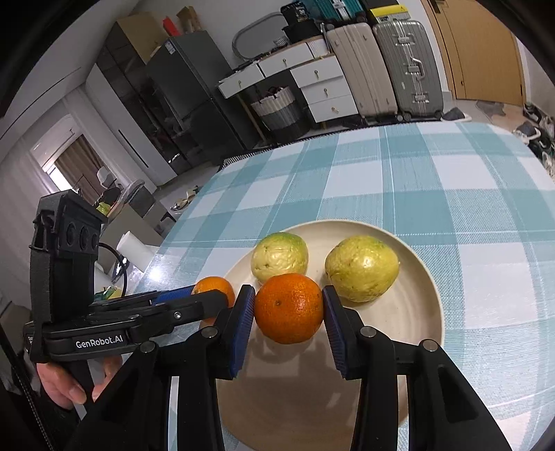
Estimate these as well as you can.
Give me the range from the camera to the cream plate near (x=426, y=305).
The cream plate near (x=426, y=305) sits 0.114 m from the camera.
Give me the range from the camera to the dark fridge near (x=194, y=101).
The dark fridge near (x=194, y=101) sits 1.479 m from the camera.
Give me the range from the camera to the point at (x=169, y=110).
The point at (x=169, y=110) sits 1.722 m from the camera.
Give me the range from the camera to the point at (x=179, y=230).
The point at (x=179, y=230) sits 0.400 m from the camera.
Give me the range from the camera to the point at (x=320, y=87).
The point at (x=320, y=87) sits 1.196 m from the camera.
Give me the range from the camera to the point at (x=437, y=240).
The point at (x=437, y=240) sits 0.155 m from the camera.
